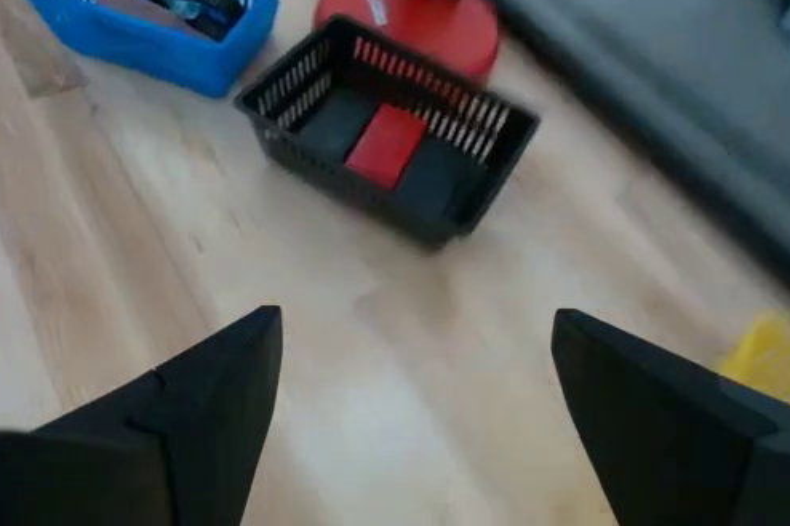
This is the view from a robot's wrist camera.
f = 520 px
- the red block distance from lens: 34.0cm
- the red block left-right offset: left: 0.1cm
